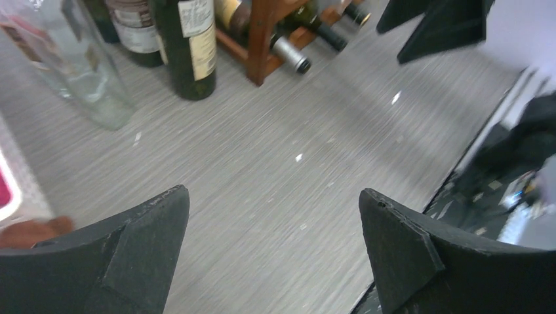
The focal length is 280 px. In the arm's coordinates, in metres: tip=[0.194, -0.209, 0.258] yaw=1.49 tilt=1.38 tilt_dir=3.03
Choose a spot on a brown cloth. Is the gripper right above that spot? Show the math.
Brown cloth: at (27, 232)
Where the gripper would land: (246, 263)
Gap right in the picture ≈ -0.235 m
Gap up in the picture ≈ 0.018 m
Picture right, in the arm's axes = (cos(yaw), sin(yaw)) = (cos(1.49), sin(1.49)) = (0.081, 0.997)
Picture up, in the arm's axes = (-sin(yaw), cos(yaw)) = (-0.997, 0.081)
Move = gap right × picture right + gap up × picture up = -0.235 × (0.081, 0.997) + 0.018 × (-0.997, 0.081) = (-0.037, -0.233) m
New position = tip + move = (0.194, -0.209) + (-0.037, -0.233) = (0.157, -0.442) m
Length of the move = √((-0.037)² + (-0.233)²) = 0.236 m
Lined up (within 0.02 m)? 0.236 ≥ 0.02, so no
